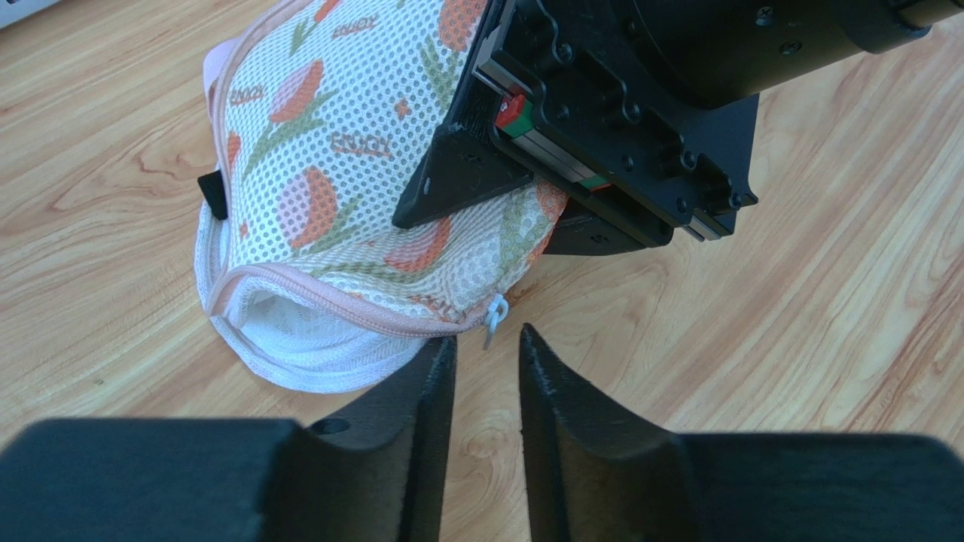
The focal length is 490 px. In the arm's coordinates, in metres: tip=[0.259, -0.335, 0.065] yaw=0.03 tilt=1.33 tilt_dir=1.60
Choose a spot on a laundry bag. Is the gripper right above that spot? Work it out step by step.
Laundry bag: at (340, 170)
Where the gripper would land: (486, 338)
Error right in the picture: about -0.048 m
Error up in the picture: about 0.048 m
Picture right, in the arm's axes = (cos(yaw), sin(yaw)) = (cos(0.03), sin(0.03)) = (1.000, 0.030)
Picture up, in the arm's axes = (-sin(yaw), cos(yaw)) = (-0.030, 1.000)
Move = error right * picture right + error up * picture up = -0.048 * (1.000, 0.030) + 0.048 * (-0.030, 1.000) = (-0.049, 0.047) m
Target = tip + move = (0.259, -0.335) + (-0.049, 0.047) = (0.210, -0.288) m
Length of the move = sqrt((-0.049)^2 + 0.047^2) = 0.068 m
Lined up (within 0.02 m)? 0.068 >= 0.02, so no
